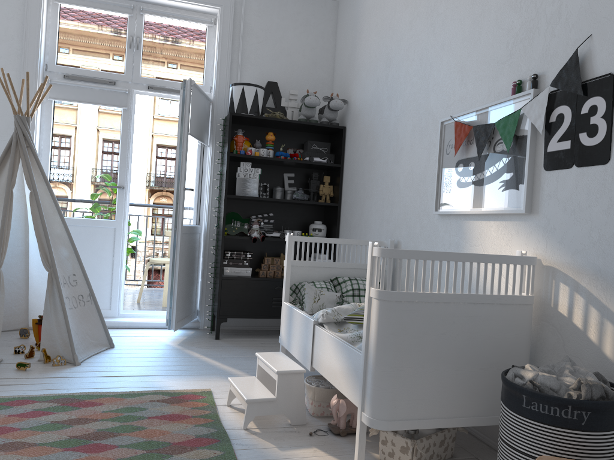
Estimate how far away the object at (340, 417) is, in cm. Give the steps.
Edges: (338, 394), (338, 434)
Real size ≈ 17.2 cm
Size in the image = 434 - 394 = 40 px
Focal length ≈ 530 px
Depth = focal length · real size / size in the image = 530 · 17.2 / 40 = 227.9 cm
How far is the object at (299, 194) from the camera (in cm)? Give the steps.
Edges: (284, 193), (317, 195)
Real size ≈ 26.7 cm
Size in the image = √((317 - 284)² + (195 - 193)²) = 33 px
Depth = focal length · real size / size in the image = 530 · 26.7 / 33 = 428.8 cm
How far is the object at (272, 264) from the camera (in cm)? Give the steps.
Edges: (255, 270), (284, 270)
Real size ≈ 23.4 cm
Size in the image = 284 - 255 = 29 px
Depth = focal length · real size / size in the image = 530 · 23.4 / 29 = 427.7 cm
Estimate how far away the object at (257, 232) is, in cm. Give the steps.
Edges: (255, 219), (255, 242)
Real size ≈ 17.6 cm
Size in the image = 242 - 219 = 23 px
Depth = focal length · real size / size in the image = 530 · 17.6 / 23 = 405.6 cm
